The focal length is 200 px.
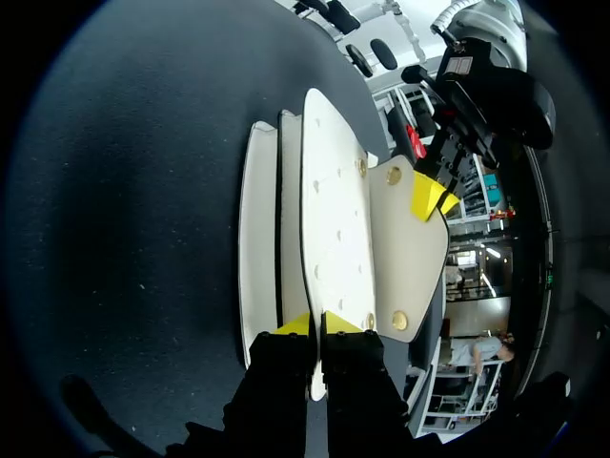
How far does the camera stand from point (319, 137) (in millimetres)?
125

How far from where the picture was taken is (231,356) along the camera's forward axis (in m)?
0.11

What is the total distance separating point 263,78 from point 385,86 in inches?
147.70

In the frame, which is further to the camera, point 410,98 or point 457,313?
point 457,313

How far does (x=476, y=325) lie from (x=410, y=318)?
15.917ft

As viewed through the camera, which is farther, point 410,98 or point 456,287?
point 456,287

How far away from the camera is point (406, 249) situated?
0.17 m

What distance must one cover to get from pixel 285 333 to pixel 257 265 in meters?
0.06

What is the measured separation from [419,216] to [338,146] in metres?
0.09

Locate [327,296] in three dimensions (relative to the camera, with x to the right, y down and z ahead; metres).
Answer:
(0.007, 0.035, 0.116)

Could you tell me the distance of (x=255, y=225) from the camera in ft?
0.44

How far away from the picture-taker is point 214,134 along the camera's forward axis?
0.399 feet

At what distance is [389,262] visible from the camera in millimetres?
185

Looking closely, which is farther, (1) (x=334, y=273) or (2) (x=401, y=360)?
(2) (x=401, y=360)

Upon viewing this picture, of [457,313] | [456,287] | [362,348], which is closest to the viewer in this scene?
[362,348]

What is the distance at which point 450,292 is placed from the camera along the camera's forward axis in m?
3.82

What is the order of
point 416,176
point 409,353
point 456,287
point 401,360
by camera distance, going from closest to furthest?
point 416,176, point 401,360, point 409,353, point 456,287

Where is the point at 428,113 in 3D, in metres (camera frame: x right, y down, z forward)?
(2.059, -2.268, 2.764)

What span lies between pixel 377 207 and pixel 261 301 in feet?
0.47

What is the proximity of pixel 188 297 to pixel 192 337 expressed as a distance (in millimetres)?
25

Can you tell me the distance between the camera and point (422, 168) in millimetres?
138

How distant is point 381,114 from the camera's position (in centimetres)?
102.9

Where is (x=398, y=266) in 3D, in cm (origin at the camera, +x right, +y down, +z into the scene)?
(7.7, 2.8, 17.6)
